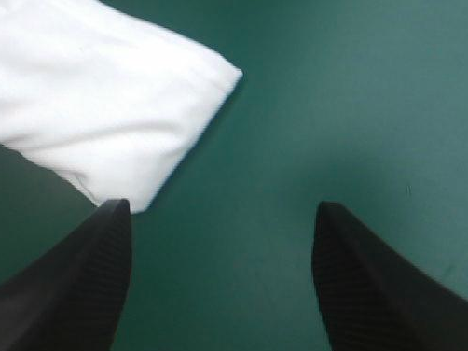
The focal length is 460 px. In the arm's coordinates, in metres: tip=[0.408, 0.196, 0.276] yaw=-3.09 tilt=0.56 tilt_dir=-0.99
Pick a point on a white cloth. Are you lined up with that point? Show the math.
White cloth: pixel (101, 95)
Going straight down, the gripper lands at: (304, 193)
Gap right in the image ~ -0.137 m
Gap up in the image ~ 0.064 m
Image right, in the arm's axes = (cos(yaw), sin(yaw)) = (cos(-3.09), sin(-3.09)) = (-0.999, -0.052)
Image up, in the arm's axes = (-sin(yaw), cos(yaw)) = (0.052, -0.999)
Move = gap right * image right + gap up * image up = -0.137 * (-0.999, -0.052) + 0.064 * (0.052, -0.999) = (0.140, -0.057) m
Goal = tip + move = (0.408, 0.196) + (0.140, -0.057) = (0.548, 0.139) m
Distance to move = sqrt(0.140**2 + (-0.057)**2) = 0.151 m
Lined up (within 0.02 m)? 0.151 >= 0.02, so no
